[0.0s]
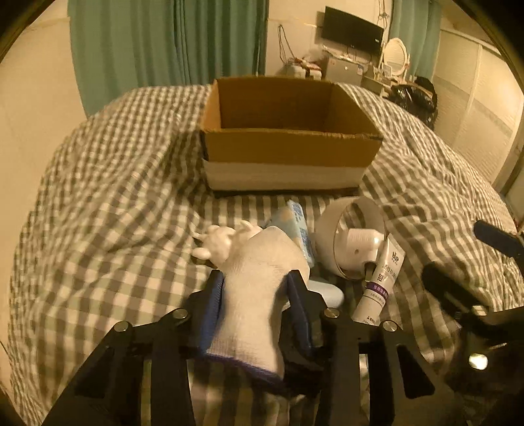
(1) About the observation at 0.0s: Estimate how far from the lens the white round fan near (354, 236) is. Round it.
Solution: around 7 inches
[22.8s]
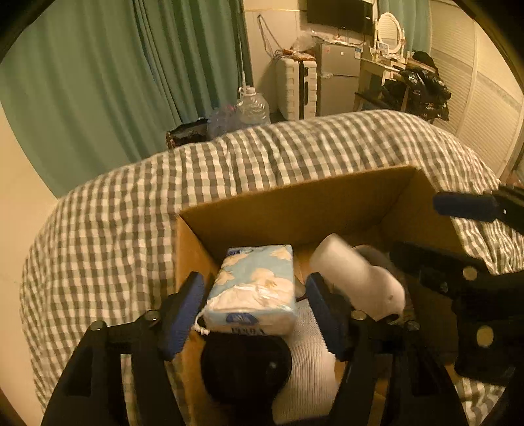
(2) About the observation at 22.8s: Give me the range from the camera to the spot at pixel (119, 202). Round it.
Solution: around 8 inches
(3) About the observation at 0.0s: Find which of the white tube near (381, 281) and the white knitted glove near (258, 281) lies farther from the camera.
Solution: the white tube
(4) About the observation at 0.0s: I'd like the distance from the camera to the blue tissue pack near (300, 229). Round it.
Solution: around 8 inches
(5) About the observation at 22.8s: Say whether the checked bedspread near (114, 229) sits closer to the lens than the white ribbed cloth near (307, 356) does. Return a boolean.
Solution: false
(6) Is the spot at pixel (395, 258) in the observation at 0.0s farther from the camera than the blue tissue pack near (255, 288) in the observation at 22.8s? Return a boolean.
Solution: true
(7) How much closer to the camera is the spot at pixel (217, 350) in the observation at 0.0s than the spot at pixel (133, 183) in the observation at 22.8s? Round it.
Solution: 6 inches
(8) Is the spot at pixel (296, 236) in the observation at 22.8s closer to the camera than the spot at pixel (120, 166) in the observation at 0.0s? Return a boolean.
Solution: true
